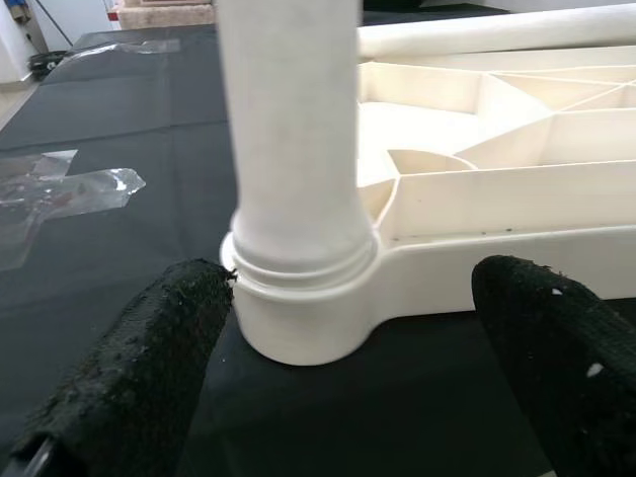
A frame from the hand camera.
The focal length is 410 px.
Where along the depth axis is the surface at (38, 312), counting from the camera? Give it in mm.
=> 179
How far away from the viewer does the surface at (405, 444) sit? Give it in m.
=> 0.165
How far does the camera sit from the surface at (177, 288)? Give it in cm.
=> 7.8
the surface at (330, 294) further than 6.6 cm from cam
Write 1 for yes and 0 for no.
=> 1
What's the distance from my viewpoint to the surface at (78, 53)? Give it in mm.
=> 599
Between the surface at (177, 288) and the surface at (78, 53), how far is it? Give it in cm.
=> 67.6
